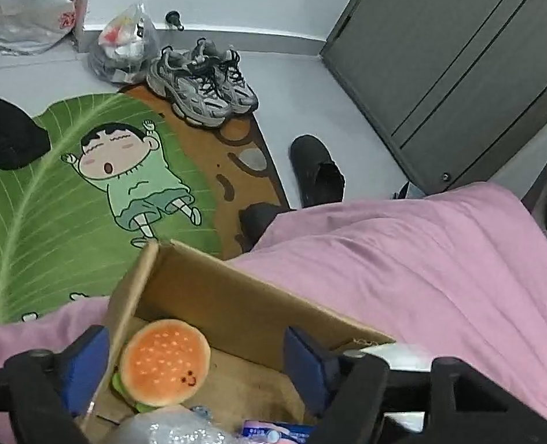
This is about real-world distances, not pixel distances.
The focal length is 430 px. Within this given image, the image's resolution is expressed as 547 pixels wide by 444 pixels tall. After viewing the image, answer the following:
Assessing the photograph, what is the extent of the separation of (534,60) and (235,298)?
3.702ft

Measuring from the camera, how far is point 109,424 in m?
0.215

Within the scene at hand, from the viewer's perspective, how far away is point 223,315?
0.241 meters

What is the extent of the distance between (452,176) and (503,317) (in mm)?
890

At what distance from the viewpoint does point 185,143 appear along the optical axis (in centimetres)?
99.0

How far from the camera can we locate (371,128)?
141.8 centimetres

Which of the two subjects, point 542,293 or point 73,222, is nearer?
point 542,293

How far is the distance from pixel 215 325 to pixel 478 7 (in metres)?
1.213

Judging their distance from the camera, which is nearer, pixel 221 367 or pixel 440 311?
pixel 221 367

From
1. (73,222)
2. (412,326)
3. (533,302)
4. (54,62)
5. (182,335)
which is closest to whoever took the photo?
(182,335)

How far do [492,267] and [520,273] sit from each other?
0.068 m

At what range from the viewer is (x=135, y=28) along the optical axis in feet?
3.067

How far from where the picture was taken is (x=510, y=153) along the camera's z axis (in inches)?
42.01

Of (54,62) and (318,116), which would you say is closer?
(54,62)

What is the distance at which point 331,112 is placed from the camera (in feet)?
4.467

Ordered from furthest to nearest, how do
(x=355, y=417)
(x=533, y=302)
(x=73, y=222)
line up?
(x=73, y=222) → (x=533, y=302) → (x=355, y=417)

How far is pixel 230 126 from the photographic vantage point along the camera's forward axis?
1.089 meters

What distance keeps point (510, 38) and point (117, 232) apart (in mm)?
1116

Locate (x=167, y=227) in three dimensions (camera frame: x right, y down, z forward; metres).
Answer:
(-0.210, 0.010, 0.839)

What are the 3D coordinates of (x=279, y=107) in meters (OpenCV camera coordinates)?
(0.023, -0.338, 1.249)

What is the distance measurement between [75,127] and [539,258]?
0.932 meters

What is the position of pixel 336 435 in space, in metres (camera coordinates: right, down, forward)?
(0.012, 0.037, 0.069)

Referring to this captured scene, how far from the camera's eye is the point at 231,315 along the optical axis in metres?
0.241
